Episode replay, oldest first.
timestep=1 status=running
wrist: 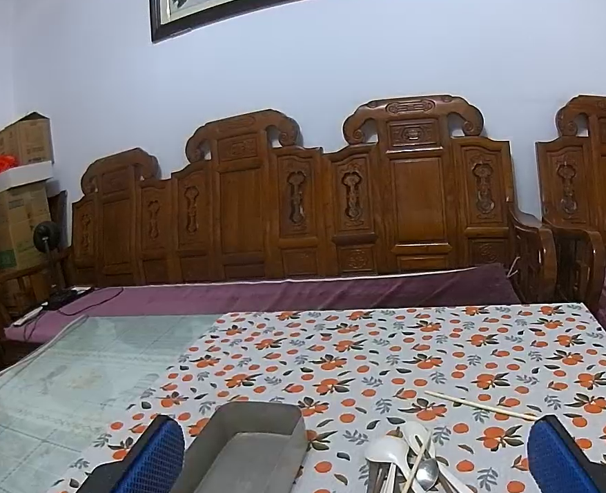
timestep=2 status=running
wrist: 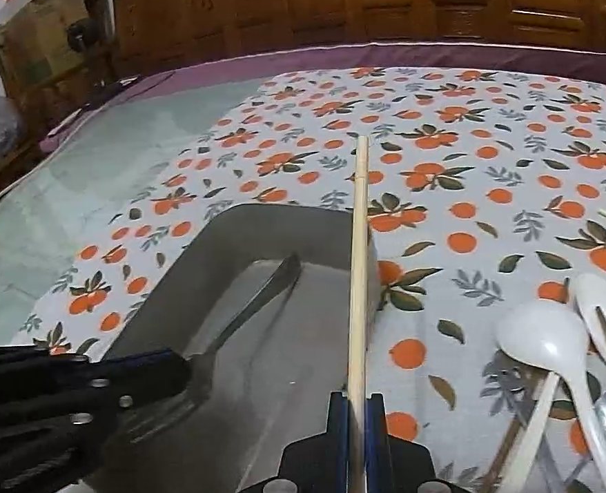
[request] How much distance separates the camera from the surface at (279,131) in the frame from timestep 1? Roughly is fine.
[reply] 6 feet.
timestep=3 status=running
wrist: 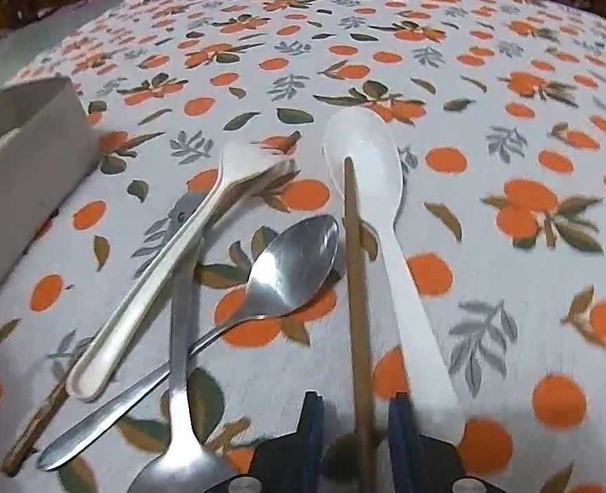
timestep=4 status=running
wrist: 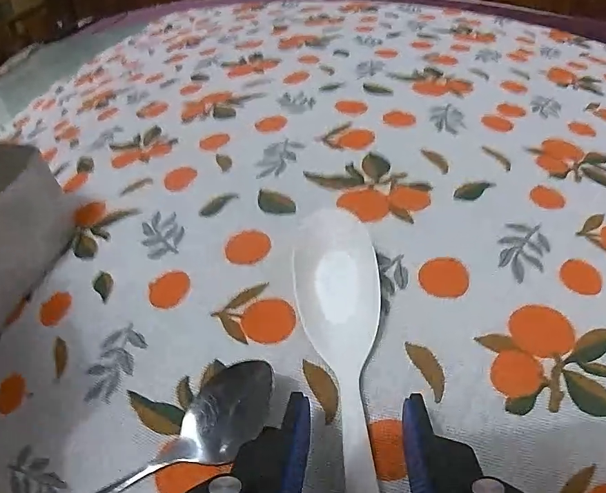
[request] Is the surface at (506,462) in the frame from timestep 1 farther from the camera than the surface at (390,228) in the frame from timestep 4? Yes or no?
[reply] Yes.
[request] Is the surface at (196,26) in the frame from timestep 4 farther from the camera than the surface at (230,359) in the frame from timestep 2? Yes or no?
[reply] Yes.
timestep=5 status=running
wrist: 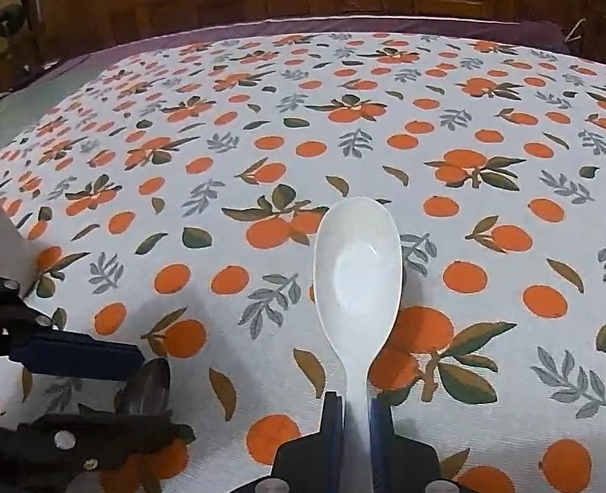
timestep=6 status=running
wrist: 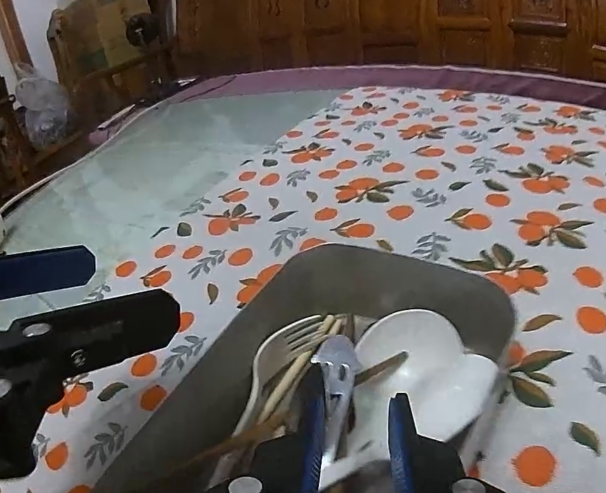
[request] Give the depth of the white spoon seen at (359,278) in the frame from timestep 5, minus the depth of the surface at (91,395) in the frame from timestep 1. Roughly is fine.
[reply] -2 feet.
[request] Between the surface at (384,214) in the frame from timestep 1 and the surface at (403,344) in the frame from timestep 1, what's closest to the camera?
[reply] The surface at (403,344) in the frame from timestep 1.
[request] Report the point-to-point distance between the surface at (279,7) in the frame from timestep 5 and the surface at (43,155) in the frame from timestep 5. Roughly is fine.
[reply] 3 feet.
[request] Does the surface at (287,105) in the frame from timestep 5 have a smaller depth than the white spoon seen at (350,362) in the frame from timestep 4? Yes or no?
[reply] No.
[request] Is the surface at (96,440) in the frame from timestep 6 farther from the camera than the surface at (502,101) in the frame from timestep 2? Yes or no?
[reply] No.
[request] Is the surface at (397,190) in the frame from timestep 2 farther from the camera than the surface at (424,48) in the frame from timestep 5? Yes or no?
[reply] No.
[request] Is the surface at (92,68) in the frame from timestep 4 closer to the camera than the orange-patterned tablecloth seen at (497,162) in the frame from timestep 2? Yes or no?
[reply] No.
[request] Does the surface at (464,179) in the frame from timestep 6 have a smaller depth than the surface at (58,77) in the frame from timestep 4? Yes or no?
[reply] Yes.
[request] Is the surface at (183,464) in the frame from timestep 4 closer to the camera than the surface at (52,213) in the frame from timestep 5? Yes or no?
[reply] Yes.
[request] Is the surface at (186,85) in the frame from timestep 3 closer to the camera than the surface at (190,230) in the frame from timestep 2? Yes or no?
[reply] Yes.
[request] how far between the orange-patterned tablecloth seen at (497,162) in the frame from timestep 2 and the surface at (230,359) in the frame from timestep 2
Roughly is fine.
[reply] 1 foot.
